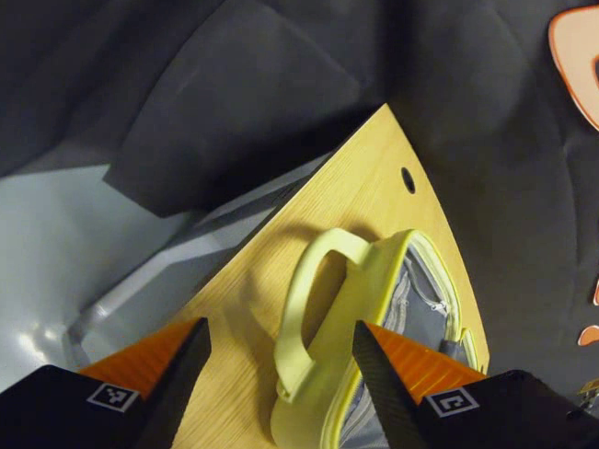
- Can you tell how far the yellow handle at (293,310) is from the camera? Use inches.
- 5.9 in.
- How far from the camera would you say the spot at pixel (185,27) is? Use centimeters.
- 41.1 cm.
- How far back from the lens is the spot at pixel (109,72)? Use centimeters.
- 43.8 cm.
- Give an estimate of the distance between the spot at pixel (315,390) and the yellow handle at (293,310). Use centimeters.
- 5.8 cm.
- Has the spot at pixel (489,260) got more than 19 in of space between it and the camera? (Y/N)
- Y.
